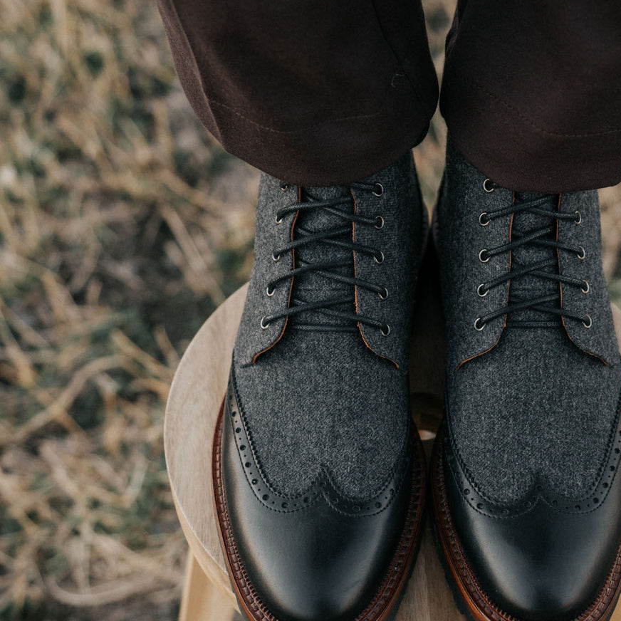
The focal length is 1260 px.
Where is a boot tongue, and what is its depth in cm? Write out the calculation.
Location: (323, 255)
Edge pixels: (317, 325), (326, 186)
Size in the image = √((326 − 317)² + (325 − 186)²) = 139 px
Actual size ≈ 7.7 cm
Distance = focal length × actual size / size in the image = 1260 × 7.7 / 139 = 69.8 cm
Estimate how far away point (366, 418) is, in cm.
67.3
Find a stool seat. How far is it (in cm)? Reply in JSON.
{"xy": [429, 592], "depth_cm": 68.2}
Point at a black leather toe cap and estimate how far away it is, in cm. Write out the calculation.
Location: (308, 534)
Edge pixels: (221, 450), (373, 594)
Size in the image = √((373 − 221)² + (594 − 450)²) = 209 px
Actual size ≈ 10.8 cm
Distance = focal length × actual size / size in the image = 1260 × 10.8 / 209 = 65.1 cm
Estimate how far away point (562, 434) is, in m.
0.675
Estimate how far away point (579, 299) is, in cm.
70.6
